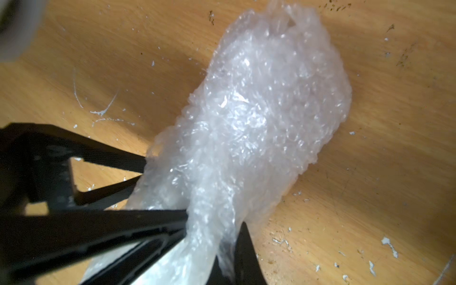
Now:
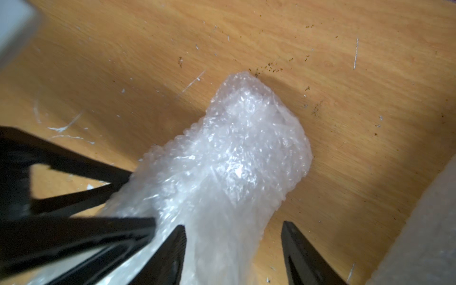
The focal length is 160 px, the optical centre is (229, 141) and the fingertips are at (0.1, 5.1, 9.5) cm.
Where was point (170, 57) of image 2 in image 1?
[199, 13]
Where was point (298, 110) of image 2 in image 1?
[376, 62]
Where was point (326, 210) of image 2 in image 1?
[414, 191]
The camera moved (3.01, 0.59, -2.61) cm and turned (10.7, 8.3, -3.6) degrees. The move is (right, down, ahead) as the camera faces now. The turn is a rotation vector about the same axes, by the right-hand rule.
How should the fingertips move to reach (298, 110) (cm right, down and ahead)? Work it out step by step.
In image 1: (376, 62)
Lens distortion: small
Corrected for the turn = (376, 62) rotated by (-10.7, -8.3, 3.6) degrees = (334, 110)
Shift in x = 334 − 298 = 36 px
Pixels from centre = 334 − 229 = 105 px
Depth = (focal length × move right − pixels from centre × move ahead) / shift = (160 × 3.01 − 105 × (-2.61)) / 36 = (481.6 − (-274.05)) / 36 = 755.65 / 36 = 21.0 cm
Right of the camera ≈ 9.0 cm
Down from the camera ≈ -3.8 cm
Offset = (right, down, depth) − fingertips = (9.0, -3.8, 21.0) − (0.1, 5.1, 9.5) = (8.9, -8.9, 11.5) cm
Would the fingertips close on that exact spot? no
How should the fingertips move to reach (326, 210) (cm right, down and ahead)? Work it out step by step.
In image 1: (414, 191)
Lens distortion: small
Corrected for the turn = (414, 191) rotated by (-10.7, -8.3, 3.6) degrees = (375, 227)
Shift in x = 375 − 326 = 49 px
Pixels from centre = 375 − 229 = 146 px
Depth = (focal length × move right − pixels from centre × move ahead) / shift = (160 × 3.01 − 146 × (-2.61)) / 49 = (481.6 − (-381.06)) / 49 = 862.66 / 49 = 17.6 cm
Right of the camera ≈ 10.6 cm
Down from the camera ≈ 7.1 cm
Offset = (right, down, depth) − fingertips = (10.6, 7.1, 17.6) − (0.1, 5.1, 9.5) = (10.5, 2.0, 8.1) cm
Would the fingertips close on that exact spot? no
